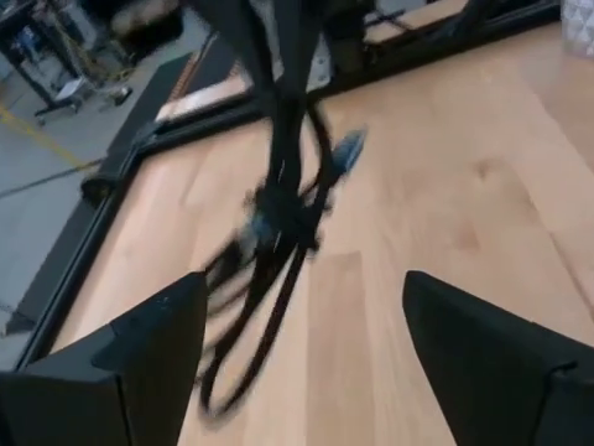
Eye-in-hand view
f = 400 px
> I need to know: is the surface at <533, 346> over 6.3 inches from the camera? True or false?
False.
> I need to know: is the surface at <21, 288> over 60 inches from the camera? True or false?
True.
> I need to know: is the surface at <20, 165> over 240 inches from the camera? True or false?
False.
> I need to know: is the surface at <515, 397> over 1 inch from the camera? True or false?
True.
